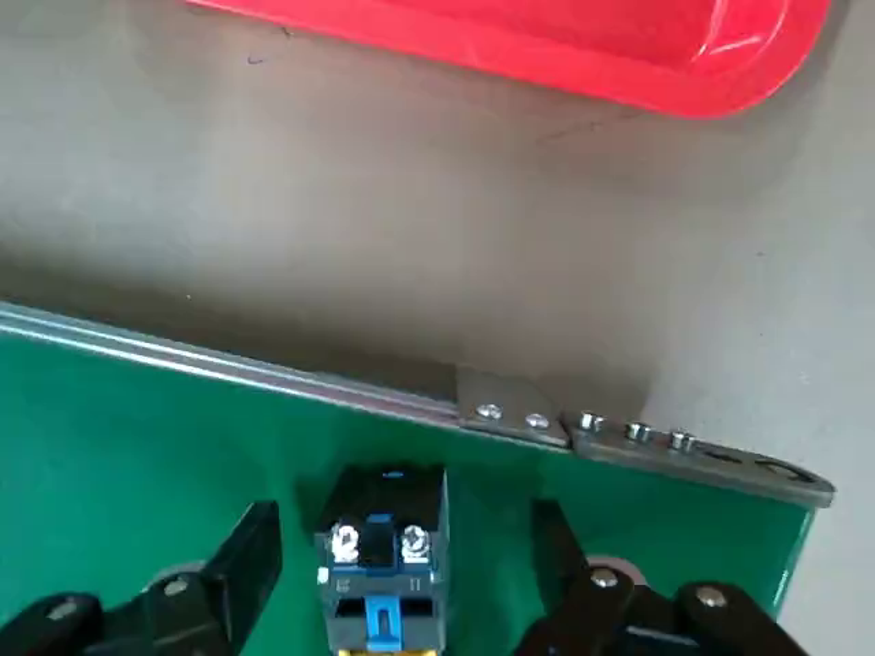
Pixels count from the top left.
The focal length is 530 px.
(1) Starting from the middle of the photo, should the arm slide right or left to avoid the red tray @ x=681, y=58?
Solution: left
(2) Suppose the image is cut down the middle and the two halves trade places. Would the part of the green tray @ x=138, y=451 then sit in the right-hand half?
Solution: yes
